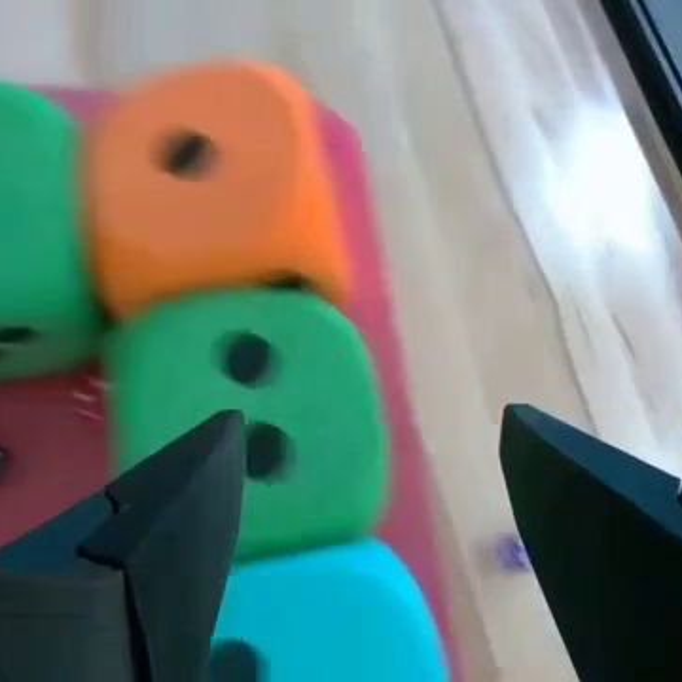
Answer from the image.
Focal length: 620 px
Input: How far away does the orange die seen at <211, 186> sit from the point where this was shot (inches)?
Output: 7.5in, roughly.
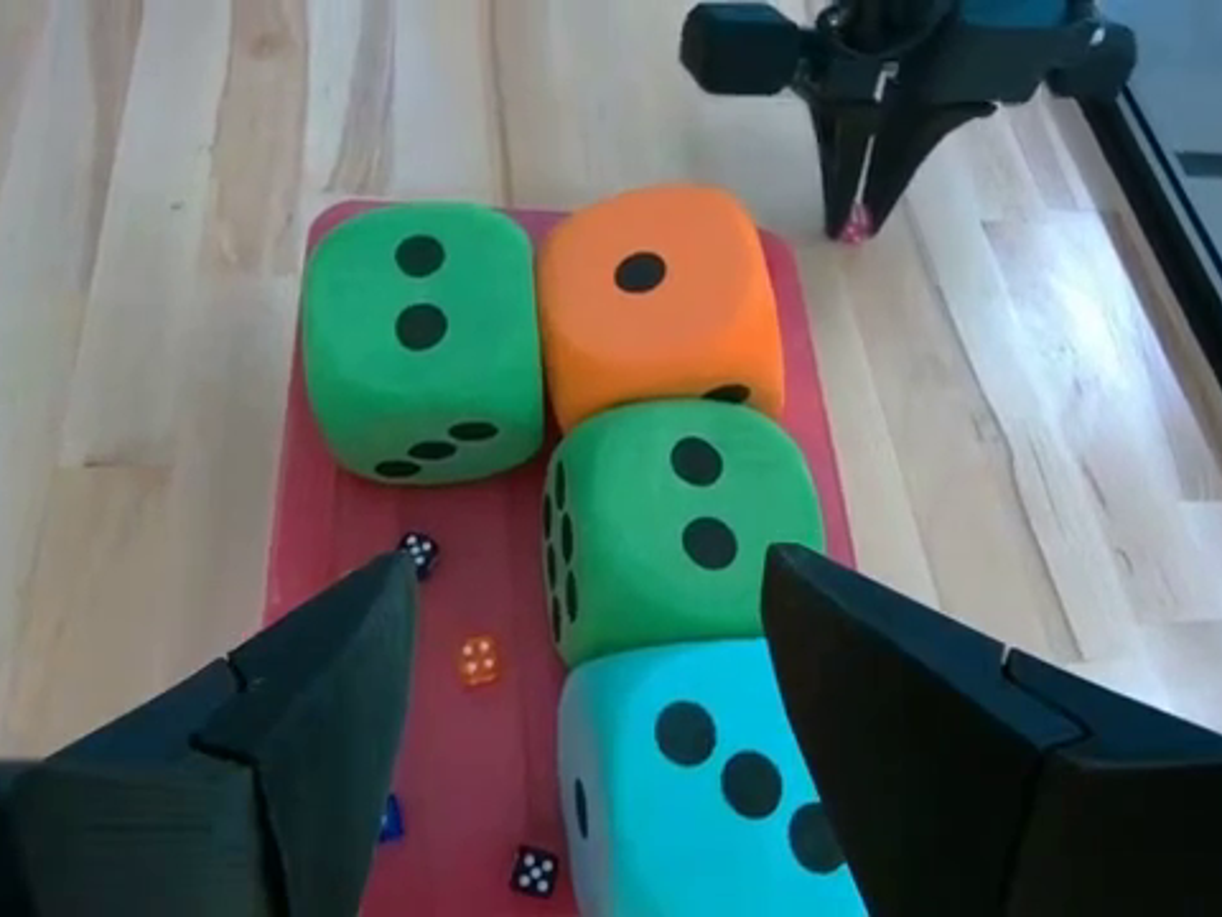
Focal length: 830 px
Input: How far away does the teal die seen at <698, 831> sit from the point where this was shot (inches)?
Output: 8.4in, roughly.
